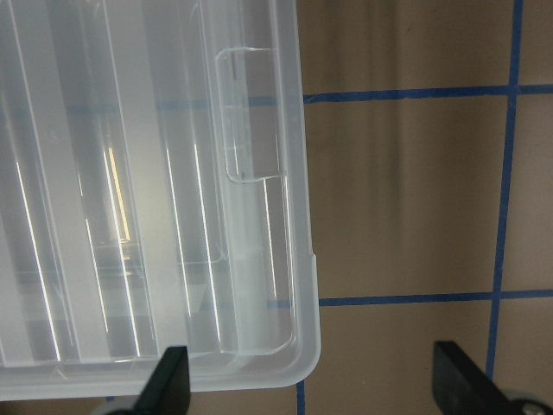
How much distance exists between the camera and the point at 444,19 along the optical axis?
41.8 centimetres

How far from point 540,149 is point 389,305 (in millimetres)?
246

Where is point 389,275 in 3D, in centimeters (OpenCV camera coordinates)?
(13.2, 8.1, 48.0)

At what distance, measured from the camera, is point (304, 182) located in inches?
10.81

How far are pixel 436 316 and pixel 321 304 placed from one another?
0.142 meters

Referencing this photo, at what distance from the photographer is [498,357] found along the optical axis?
0.503 meters

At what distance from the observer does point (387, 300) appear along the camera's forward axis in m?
0.488

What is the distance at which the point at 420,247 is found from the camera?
472mm

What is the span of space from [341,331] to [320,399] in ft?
0.324

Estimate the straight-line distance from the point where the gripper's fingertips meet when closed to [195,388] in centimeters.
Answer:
17.5

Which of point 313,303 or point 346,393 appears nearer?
point 313,303

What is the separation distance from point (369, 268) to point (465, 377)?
363 millimetres

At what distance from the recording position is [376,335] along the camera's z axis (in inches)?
19.56

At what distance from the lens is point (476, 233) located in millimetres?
467

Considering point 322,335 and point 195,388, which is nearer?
point 195,388

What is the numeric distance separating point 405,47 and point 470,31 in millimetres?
69

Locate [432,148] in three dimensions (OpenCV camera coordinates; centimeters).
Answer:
(17.1, -6.6, 44.7)

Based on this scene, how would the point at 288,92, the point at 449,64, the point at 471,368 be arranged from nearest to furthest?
the point at 471,368, the point at 288,92, the point at 449,64

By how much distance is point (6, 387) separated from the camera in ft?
0.999

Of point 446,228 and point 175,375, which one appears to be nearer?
point 175,375

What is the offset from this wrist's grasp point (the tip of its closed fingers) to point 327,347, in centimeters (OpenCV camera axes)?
(5.0, 11.7, 34.1)

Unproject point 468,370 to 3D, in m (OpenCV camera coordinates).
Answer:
(0.058, 0.050, 0.122)

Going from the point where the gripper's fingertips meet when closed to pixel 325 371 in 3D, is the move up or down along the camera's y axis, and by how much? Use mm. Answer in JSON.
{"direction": "down", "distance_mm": 150}

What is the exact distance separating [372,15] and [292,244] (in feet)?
0.911

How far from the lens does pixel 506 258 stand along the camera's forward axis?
474 millimetres

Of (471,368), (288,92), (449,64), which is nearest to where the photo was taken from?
(471,368)

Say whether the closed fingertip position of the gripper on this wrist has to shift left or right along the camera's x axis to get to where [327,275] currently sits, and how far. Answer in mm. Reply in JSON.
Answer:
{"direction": "right", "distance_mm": 47}
